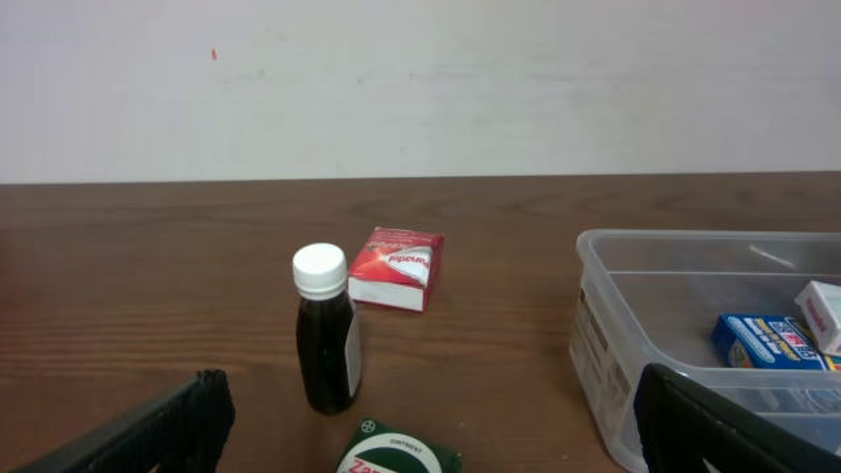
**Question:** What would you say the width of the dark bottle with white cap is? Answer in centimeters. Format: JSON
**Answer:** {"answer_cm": 3.8}

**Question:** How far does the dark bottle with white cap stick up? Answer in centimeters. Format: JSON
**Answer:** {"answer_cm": 11.3}

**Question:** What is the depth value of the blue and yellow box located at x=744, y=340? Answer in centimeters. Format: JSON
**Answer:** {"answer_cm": 29.8}

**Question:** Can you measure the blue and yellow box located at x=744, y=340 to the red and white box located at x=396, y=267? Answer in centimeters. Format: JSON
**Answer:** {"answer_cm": 26.4}

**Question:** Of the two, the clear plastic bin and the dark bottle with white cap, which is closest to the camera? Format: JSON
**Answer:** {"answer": "dark bottle with white cap"}

